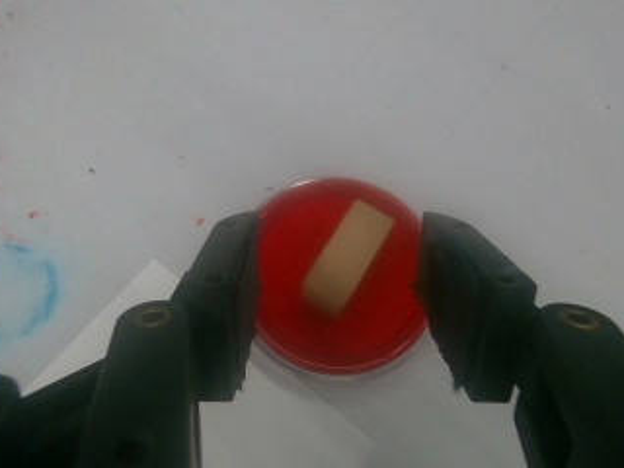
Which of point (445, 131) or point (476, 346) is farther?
point (445, 131)

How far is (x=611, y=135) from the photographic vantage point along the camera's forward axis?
0.665 ft

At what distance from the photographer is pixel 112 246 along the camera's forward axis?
0.175m

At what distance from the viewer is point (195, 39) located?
0.714ft

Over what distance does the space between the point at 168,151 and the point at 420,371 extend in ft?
0.469

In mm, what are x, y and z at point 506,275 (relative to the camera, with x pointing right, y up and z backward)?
(36, -8, -78)

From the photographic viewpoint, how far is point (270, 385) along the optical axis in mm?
156

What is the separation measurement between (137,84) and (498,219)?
0.593 ft

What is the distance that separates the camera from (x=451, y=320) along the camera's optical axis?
0.291 ft

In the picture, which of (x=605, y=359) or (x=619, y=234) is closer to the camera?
(x=605, y=359)

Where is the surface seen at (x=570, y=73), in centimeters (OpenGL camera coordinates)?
(13.2, 8.2, -21.7)

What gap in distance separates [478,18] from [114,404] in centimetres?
25.1

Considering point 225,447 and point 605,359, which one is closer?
point 605,359

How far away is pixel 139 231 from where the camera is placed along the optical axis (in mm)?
177

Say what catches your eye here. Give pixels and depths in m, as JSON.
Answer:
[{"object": "red dish", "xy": [338, 342], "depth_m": 0.149}, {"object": "tan block", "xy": [346, 256], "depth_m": 0.136}]

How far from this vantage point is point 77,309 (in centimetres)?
16.4

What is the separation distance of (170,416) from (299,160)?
0.493 ft

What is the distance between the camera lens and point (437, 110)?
0.205 m
